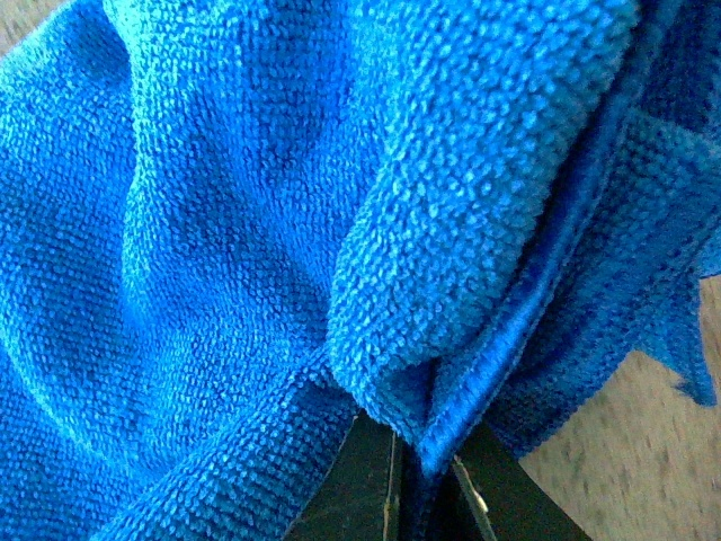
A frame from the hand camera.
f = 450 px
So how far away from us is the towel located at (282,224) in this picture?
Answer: approximately 3.5 in
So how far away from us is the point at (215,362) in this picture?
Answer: approximately 3.9 in
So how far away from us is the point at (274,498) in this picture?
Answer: approximately 3.0 in
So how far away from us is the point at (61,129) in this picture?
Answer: approximately 4.1 in
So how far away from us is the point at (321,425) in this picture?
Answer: approximately 3.2 in
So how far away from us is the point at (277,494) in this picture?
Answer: approximately 3.0 in
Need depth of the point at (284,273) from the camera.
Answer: approximately 3.7 in
